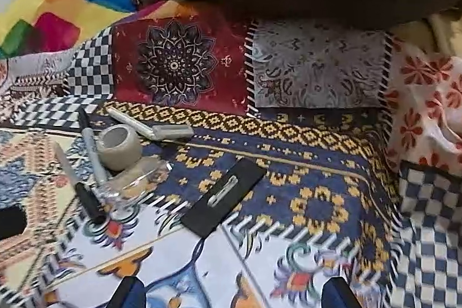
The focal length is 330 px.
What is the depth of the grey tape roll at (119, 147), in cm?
28.0
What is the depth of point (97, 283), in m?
0.211
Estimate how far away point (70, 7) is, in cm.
52.0
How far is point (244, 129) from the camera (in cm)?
28.9
